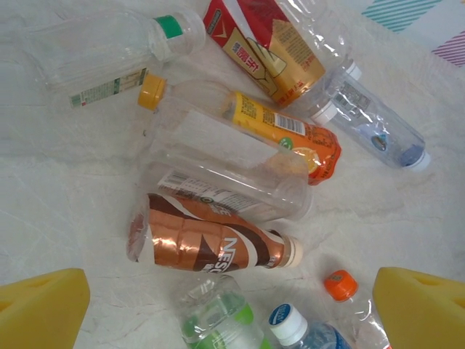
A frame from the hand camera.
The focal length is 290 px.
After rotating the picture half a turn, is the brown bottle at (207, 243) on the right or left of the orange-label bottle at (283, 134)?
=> Right.
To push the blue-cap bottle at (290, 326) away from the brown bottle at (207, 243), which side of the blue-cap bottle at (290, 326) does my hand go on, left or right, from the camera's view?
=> Left.
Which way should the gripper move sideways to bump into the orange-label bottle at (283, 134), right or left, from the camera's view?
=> Right.
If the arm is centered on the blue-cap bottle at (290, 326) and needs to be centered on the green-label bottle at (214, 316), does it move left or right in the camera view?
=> Left.
